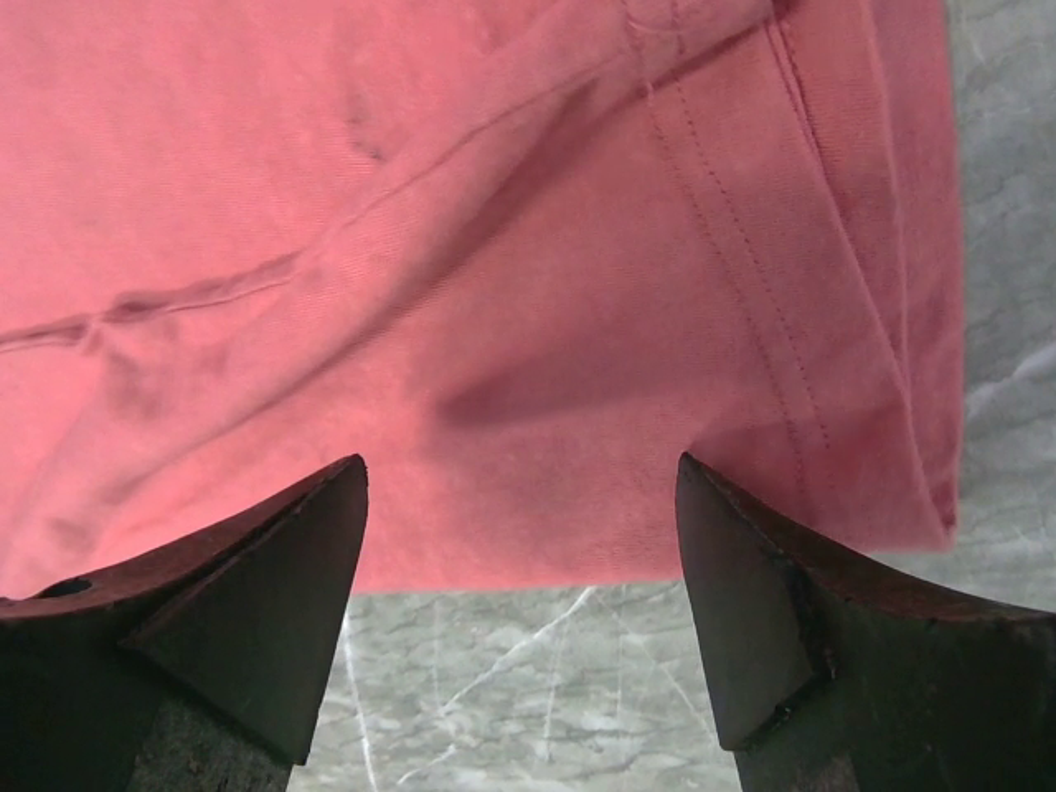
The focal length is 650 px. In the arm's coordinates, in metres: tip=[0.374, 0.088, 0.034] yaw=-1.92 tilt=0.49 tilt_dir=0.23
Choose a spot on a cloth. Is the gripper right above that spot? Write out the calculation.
Cloth: pixel (578, 243)
Where the gripper would land: (541, 434)
Error right in the image: about 0.009 m
Error up in the image: about 0.049 m
Image right, in the arm's axes = (cos(yaw), sin(yaw)) = (cos(-1.92), sin(-1.92)) = (-0.342, -0.940)
Image up, in the arm's axes = (-sin(yaw), cos(yaw)) = (0.940, -0.342)
Move = error right * image right + error up * image up = 0.009 * (-0.342, -0.940) + 0.049 * (0.940, -0.342) = (0.043, -0.025) m
New position = tip + move = (0.374, 0.088) + (0.043, -0.025) = (0.417, 0.063) m
Length of the move = sqrt(0.043^2 + (-0.025)^2) = 0.050 m
Lined up (within 0.02 m)? 0.050 >= 0.02, so no
